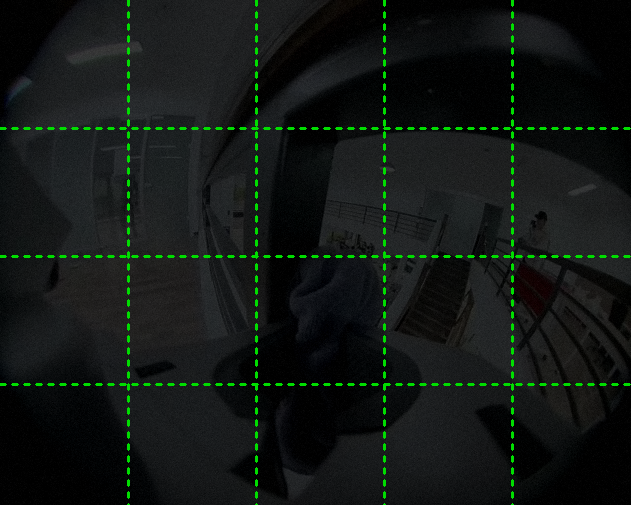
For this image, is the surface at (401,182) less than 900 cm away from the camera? Yes
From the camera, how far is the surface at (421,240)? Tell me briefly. Roughly 518 cm from the viewpoint.
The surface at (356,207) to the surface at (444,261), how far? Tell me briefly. Close to 444 cm.
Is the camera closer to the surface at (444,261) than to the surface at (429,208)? Yes
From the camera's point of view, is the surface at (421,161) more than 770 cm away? No
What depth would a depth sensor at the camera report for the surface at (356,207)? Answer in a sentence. It's about 697 cm away.
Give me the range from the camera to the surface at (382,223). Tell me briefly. Looks like 611 cm.
